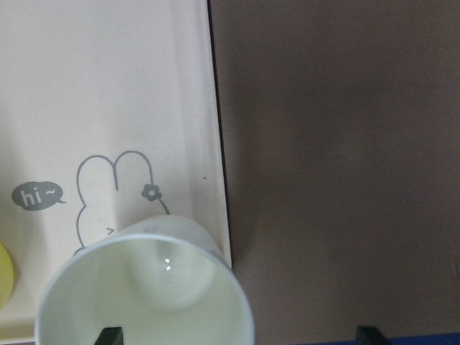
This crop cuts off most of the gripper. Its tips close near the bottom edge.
Prompt: Move the jaws to point at the white cup at <157, 280>: how far each way (inches)? Round it.
Response: Left by 2 inches, then up by 0 inches.

